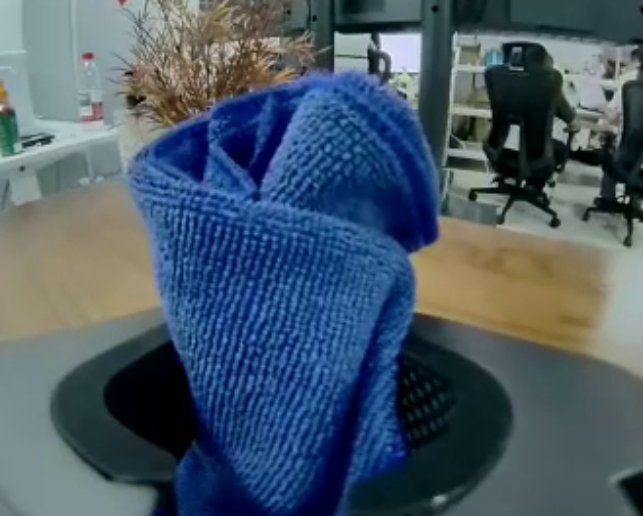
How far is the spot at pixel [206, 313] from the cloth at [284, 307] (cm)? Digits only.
1.8
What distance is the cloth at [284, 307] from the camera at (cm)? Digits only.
6.4
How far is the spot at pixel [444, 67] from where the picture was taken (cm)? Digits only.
36.3
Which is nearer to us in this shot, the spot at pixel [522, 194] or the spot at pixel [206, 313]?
spot at pixel [206, 313]
